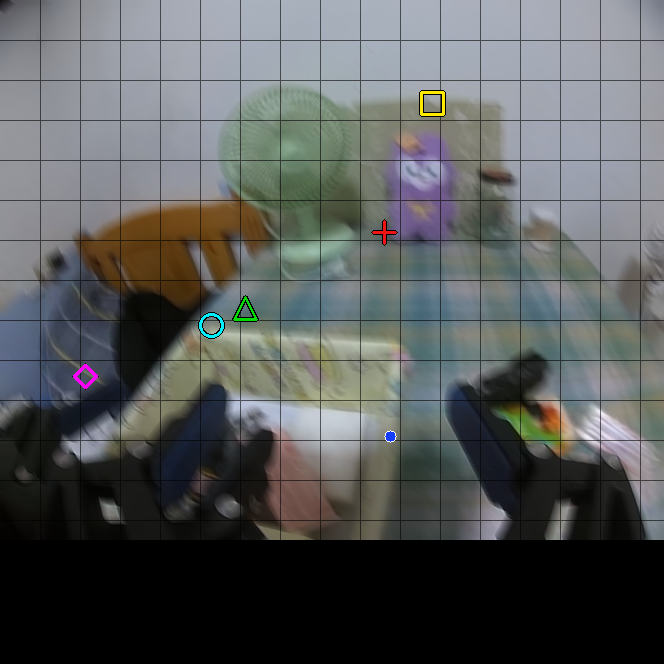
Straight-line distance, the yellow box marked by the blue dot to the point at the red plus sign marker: 0.523 m.
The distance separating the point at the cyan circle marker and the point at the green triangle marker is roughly 0.061 m.
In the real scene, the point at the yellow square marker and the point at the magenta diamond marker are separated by 1.147 m, point to point.
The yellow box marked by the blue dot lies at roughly 0.144 m from the camera.
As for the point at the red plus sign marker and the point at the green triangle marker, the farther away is the point at the red plus sign marker.
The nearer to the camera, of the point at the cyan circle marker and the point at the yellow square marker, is the point at the cyan circle marker.
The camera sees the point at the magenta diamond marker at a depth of 0.621 m.
